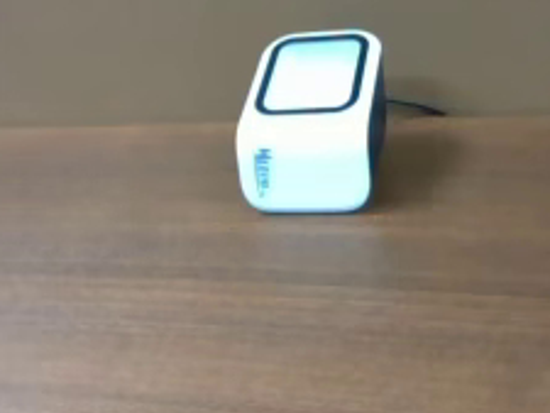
<question>In this picture, how far from the camera is the surface at x=470, y=79?</question>
<answer>Roughly 60.3 cm.</answer>
<question>How far does the camera sit from the surface at x=419, y=340?</question>
<answer>Roughly 40.0 cm.</answer>
<question>Between the surface at x=490, y=409 and the surface at x=509, y=50, which is at greater depth?</question>
<answer>The surface at x=509, y=50.</answer>
<question>Guess how far the surface at x=480, y=265 is from the lens.</question>
<answer>Roughly 44.3 cm.</answer>
<question>What's the range from the camera to the surface at x=128, y=142?</question>
<answer>Roughly 69.0 cm.</answer>
